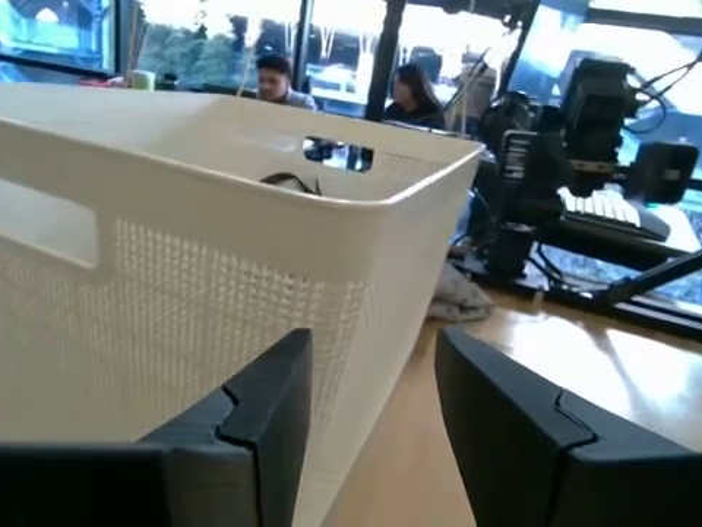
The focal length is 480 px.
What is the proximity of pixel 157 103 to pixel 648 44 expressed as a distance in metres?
3.047

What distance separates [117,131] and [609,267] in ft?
2.856

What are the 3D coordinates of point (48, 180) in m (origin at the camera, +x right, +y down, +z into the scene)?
(-0.116, -0.032, 0.172)

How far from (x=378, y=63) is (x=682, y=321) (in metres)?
0.802

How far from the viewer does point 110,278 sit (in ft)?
0.588

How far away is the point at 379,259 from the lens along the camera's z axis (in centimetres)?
15.9

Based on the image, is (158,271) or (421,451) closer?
(158,271)

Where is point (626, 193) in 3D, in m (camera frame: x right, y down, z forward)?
(0.295, -0.075, 0.528)

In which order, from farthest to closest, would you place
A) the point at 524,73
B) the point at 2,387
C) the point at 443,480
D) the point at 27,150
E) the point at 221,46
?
the point at 221,46 → the point at 524,73 → the point at 443,480 → the point at 2,387 → the point at 27,150

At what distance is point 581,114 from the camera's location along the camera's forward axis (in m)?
0.532

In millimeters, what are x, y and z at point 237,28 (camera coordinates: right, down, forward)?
(-810, -1666, 3308)

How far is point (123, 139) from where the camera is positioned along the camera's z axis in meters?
0.410

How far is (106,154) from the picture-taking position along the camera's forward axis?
159 millimetres

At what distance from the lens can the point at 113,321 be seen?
0.615ft

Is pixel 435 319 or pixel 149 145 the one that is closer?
pixel 149 145

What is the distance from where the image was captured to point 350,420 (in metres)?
0.239

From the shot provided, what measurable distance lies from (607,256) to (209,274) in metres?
0.964

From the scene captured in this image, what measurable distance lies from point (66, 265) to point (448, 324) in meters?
0.472

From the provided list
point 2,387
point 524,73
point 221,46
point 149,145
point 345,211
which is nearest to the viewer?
point 345,211

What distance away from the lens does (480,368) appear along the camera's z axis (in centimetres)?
8.3

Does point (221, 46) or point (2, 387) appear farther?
point (221, 46)

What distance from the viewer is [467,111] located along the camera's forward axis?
4.006 ft
